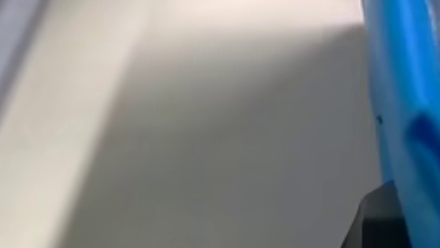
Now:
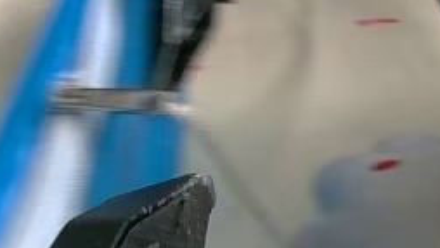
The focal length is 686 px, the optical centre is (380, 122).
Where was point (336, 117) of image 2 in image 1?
out of view
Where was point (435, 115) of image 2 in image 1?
out of view
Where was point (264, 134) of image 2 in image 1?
out of view
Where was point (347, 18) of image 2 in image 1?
out of view
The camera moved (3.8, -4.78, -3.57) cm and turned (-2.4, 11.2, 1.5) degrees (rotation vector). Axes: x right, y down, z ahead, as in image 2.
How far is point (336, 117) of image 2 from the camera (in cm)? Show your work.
Same point in image 1: out of view, so can't triangulate
Depth by eye ~ 27.8 cm
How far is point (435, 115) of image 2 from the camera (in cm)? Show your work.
Same point in image 1: out of view, so can't triangulate
Depth by eye ~ 28.7 cm
